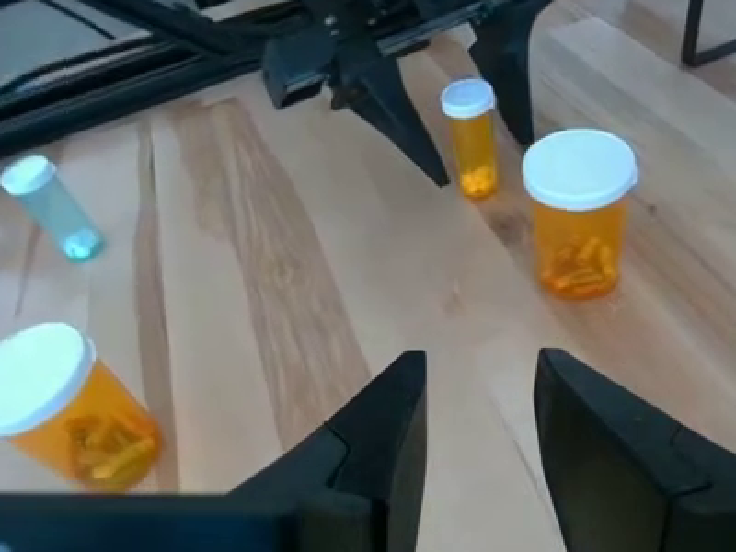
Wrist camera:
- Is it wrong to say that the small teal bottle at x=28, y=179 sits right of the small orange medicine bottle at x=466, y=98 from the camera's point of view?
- Yes.
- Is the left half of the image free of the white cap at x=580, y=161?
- Yes.
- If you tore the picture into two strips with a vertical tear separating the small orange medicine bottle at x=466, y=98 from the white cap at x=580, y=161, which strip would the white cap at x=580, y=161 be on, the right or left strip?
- Right.
